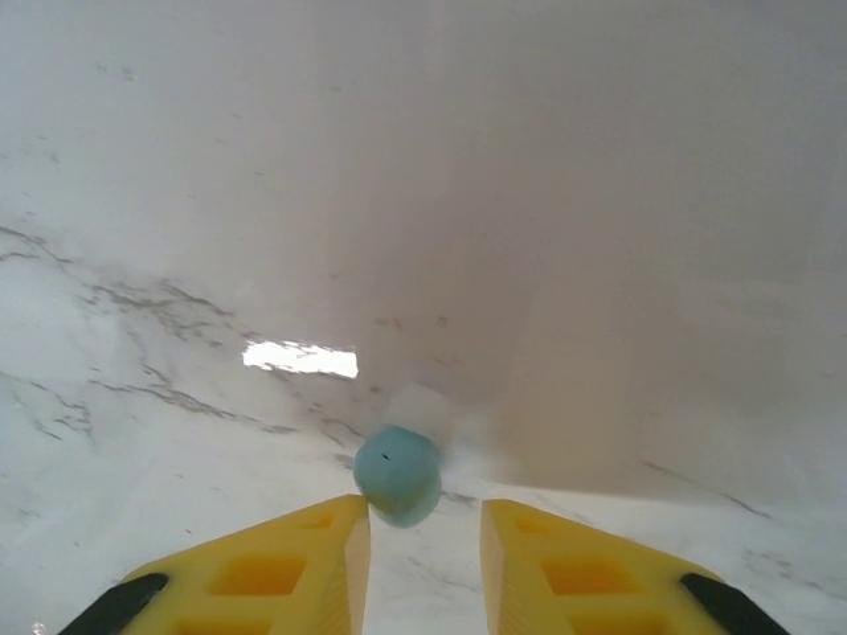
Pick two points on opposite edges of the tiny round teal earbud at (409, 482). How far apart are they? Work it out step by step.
Real span ≈ 1.8 cm
Edges: (366, 439), (434, 507)
Span in pixels = √((434 − 366)² + (507 − 439)²) = 96 px
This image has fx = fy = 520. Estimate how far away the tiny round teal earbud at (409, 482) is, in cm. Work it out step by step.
Distance from the camera = focal length × real span / span in pixels = 520 × 1.8 / 96 = 9.8 cm
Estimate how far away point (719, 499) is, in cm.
9.4
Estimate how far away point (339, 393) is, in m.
0.101
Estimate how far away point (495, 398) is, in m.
0.094
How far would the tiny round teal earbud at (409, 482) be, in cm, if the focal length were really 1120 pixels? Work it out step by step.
Distance from the camera = focal length × real span / span in pixels = 1120 × 1.8 / 96 = 21.0 cm
